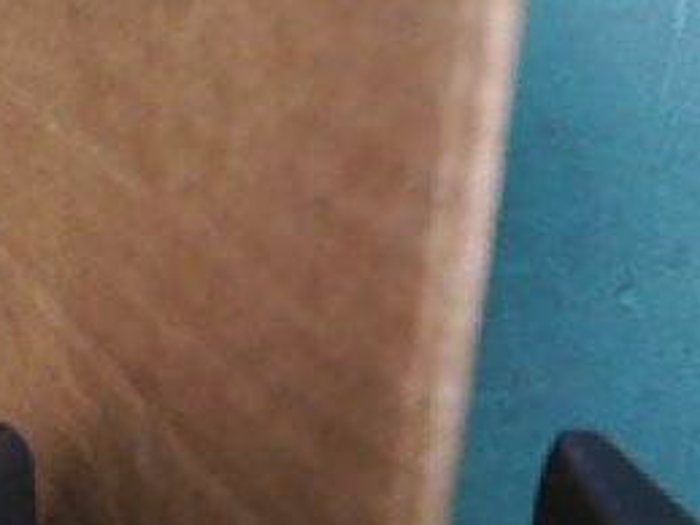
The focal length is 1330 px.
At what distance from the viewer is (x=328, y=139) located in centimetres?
8.7

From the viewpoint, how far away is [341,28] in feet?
0.281

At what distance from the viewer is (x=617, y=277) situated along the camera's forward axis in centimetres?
18.6

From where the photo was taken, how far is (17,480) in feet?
0.366

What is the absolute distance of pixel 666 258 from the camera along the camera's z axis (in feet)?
0.607

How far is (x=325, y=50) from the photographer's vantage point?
0.087 meters

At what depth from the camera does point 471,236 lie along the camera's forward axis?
0.262ft

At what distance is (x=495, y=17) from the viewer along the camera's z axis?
0.076 metres

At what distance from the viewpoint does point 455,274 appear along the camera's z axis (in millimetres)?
80
